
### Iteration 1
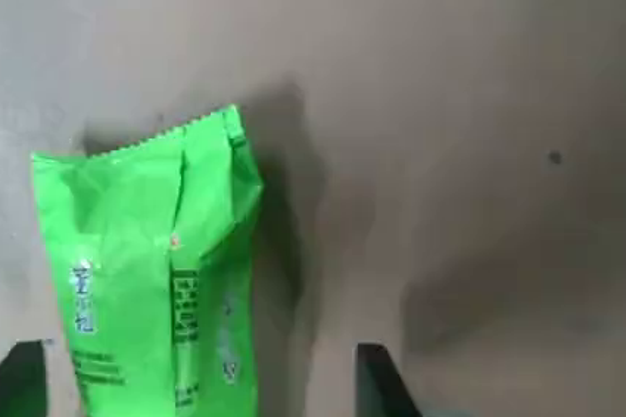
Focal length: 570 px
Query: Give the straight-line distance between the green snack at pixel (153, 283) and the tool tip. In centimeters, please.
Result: 4.1 cm

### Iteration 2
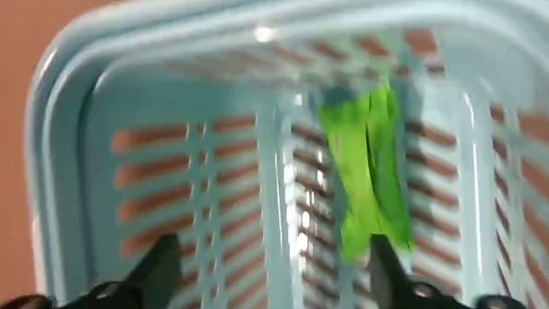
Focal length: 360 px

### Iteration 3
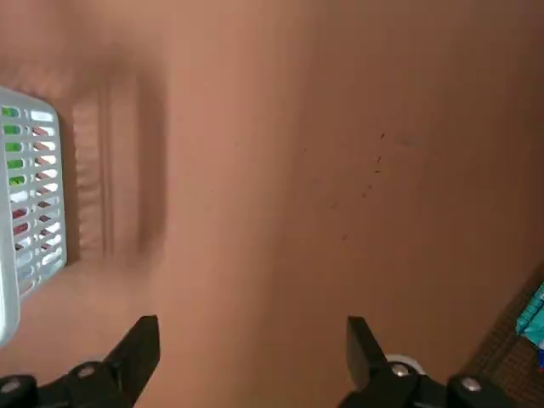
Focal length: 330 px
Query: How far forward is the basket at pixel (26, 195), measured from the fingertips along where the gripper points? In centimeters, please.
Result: 24.0 cm
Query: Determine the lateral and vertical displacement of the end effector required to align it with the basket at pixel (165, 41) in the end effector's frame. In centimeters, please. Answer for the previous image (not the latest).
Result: 4.2 cm to the left, then 8.5 cm up
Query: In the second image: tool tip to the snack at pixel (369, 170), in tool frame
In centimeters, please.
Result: 5.6 cm to the right, then 1.0 cm up, then 8.1 cm forward
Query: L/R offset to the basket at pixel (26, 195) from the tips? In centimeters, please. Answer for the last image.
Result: 28.8 cm to the left
